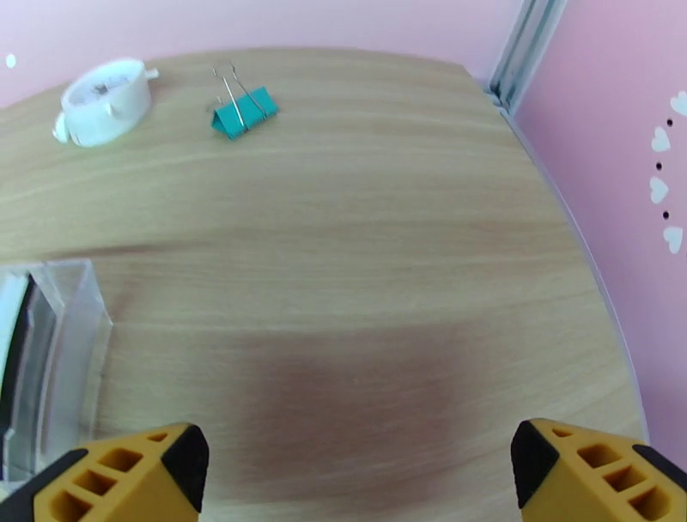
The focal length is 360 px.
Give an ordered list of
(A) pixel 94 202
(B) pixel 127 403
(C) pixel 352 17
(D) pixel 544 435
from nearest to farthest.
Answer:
(D) pixel 544 435
(B) pixel 127 403
(A) pixel 94 202
(C) pixel 352 17

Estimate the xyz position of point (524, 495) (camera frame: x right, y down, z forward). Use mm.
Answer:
(48, 64, 78)

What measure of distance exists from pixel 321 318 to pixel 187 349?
7.1 cm

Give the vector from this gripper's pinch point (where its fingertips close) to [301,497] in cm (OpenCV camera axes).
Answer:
(-2.6, 5.2, 4.5)

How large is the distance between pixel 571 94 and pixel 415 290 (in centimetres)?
32.0

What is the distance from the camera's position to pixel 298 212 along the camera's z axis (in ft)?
0.721

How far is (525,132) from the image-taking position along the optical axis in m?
0.404

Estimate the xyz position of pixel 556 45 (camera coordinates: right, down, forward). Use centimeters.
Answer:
(24.4, -27.1, 31.3)

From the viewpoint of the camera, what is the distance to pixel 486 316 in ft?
0.661

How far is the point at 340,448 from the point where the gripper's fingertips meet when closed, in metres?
0.069

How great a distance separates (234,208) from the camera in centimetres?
21.3

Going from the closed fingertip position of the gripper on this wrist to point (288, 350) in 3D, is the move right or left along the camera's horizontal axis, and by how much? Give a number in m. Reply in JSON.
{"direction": "left", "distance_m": 0.034}

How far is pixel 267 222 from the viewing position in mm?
212

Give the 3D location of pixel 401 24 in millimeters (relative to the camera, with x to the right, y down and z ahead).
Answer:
(56, -290, 350)

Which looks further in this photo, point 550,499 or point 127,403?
point 127,403

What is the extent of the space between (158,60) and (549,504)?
1.583ft

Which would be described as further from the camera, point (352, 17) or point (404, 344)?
point (352, 17)

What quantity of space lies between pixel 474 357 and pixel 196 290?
154 mm

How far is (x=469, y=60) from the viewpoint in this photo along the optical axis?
39.9 cm

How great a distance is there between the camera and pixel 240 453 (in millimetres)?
141

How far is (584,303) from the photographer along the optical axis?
22.0 centimetres

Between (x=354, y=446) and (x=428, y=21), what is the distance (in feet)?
1.432

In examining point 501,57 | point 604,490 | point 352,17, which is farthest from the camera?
point 501,57

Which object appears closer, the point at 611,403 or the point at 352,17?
the point at 611,403

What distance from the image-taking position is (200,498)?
3.22 inches

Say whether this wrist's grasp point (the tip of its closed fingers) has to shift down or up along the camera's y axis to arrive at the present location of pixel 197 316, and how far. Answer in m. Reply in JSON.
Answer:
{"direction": "up", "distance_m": 0.025}

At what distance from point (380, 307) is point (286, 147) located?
0.459ft
